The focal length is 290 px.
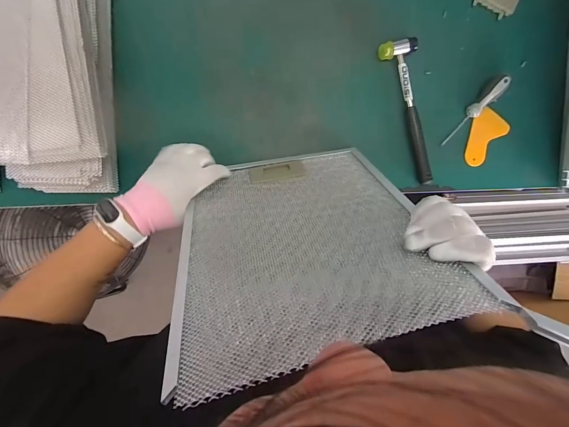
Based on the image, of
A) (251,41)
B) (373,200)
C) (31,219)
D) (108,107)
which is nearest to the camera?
(373,200)

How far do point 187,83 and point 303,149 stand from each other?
0.767ft

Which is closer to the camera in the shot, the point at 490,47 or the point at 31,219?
the point at 490,47

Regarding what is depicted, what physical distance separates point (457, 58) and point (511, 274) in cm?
91.0

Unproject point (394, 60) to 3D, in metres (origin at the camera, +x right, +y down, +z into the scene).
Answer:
(0.186, -0.259, 0.492)

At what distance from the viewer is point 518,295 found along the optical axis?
3.443ft

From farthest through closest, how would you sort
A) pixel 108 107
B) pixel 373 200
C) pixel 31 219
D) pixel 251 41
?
pixel 31 219 → pixel 251 41 → pixel 108 107 → pixel 373 200

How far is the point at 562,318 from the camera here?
0.948 meters

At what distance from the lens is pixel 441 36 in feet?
1.666

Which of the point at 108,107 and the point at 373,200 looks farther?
the point at 108,107

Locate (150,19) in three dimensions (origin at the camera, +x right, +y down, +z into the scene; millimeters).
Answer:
(-205, -296, 445)

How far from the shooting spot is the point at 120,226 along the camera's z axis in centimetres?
35.7

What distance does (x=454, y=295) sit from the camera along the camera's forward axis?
243 millimetres

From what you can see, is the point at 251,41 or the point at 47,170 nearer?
the point at 47,170

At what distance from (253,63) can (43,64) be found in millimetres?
302

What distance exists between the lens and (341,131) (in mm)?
535

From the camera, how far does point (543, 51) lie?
1.732ft

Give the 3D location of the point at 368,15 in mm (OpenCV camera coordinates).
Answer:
(139, -330, 487)

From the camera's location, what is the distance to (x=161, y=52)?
46.8 cm

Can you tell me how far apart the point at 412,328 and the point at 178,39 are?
20.58 inches

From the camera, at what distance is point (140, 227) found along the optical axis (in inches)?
14.72

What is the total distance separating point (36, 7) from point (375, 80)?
0.486m

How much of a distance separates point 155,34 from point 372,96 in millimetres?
366
